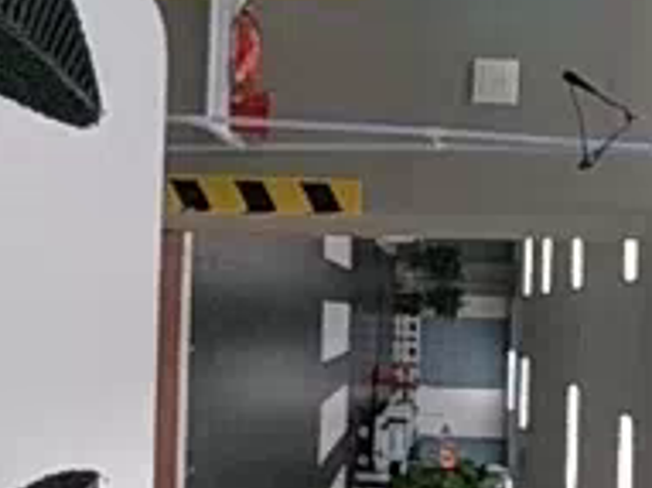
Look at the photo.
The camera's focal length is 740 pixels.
sensor-to-spot at (1, 370) distance (feet): 1.2
distance camera to the spot at (329, 319) (feet): 23.3
the spot at (363, 114) depth estimate (feet): 6.9
camera proximity the spot at (281, 339) vs the spot at (424, 302): spot at (281, 339)
